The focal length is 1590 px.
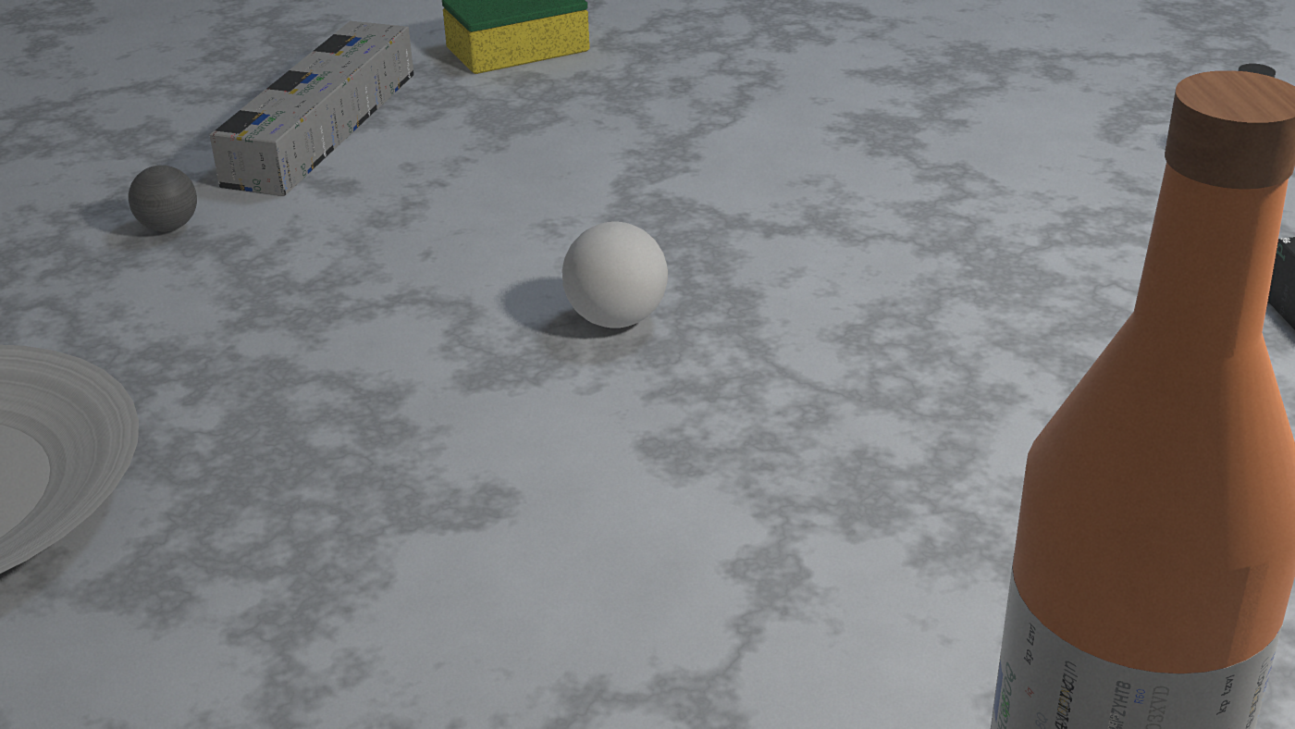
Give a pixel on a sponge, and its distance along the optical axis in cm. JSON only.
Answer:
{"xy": [514, 31], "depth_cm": 115.1}

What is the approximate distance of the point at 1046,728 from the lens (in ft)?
1.512

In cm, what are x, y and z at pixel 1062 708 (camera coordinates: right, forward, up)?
(11.8, 45.2, -9.8)

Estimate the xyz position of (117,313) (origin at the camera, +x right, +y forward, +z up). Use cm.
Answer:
(-29.6, 89.0, 2.9)

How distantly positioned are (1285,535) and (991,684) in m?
0.237

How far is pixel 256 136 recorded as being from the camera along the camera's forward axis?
0.988m

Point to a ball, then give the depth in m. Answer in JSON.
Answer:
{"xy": [162, 198], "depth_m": 0.942}

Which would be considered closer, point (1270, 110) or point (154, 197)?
point (1270, 110)

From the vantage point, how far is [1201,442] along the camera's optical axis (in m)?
0.404

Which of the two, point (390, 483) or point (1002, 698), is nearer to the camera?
point (1002, 698)

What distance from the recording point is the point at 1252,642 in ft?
1.411

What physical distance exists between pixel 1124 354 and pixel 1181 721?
4.19 inches

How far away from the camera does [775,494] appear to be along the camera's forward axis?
2.426 feet

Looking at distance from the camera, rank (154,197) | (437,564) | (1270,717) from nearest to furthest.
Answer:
(1270,717) → (437,564) → (154,197)

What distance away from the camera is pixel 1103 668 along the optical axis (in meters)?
0.436

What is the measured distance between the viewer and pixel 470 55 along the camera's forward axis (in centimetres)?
114.8

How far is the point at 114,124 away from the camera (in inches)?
43.29

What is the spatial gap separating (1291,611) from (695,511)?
0.847 ft

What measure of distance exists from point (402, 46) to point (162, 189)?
25.2 cm
